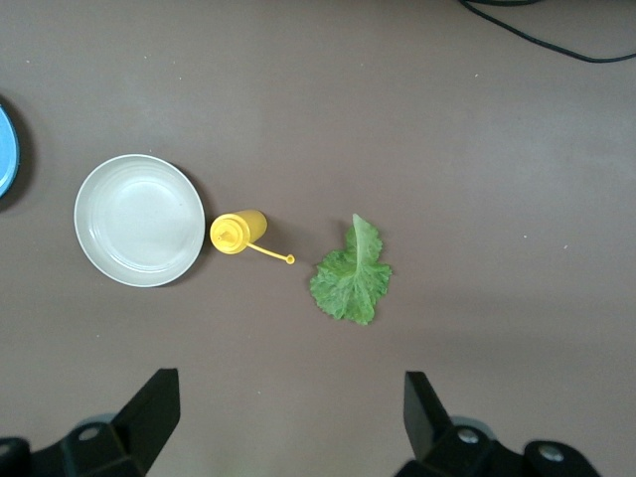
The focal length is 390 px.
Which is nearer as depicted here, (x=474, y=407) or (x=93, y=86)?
(x=93, y=86)

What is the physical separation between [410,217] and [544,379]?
0.342 m

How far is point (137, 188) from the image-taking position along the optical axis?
57.9cm

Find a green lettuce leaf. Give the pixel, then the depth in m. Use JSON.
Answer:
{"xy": [350, 273], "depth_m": 0.577}

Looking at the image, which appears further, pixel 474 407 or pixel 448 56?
pixel 474 407

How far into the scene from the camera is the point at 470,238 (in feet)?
1.921

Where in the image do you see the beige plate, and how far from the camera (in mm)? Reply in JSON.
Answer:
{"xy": [140, 222], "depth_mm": 587}

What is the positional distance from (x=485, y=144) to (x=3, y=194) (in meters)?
0.721

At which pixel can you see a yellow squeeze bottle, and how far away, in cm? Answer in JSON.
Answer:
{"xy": [237, 232], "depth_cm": 44.2}

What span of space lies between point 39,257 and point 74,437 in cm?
63.2

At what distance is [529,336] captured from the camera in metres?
0.604

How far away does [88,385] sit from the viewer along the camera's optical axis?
2.082ft

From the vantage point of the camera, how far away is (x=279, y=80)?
1.836 feet

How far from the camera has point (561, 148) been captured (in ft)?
1.849

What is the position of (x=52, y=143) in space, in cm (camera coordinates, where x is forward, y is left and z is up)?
(58.1, 41.0, 14.7)

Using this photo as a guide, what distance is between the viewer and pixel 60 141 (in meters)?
0.580

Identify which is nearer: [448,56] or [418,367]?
[448,56]

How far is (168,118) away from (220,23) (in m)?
0.157

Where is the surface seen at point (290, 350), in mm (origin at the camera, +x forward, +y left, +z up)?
(618, 48, -177)

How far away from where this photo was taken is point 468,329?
60.5cm
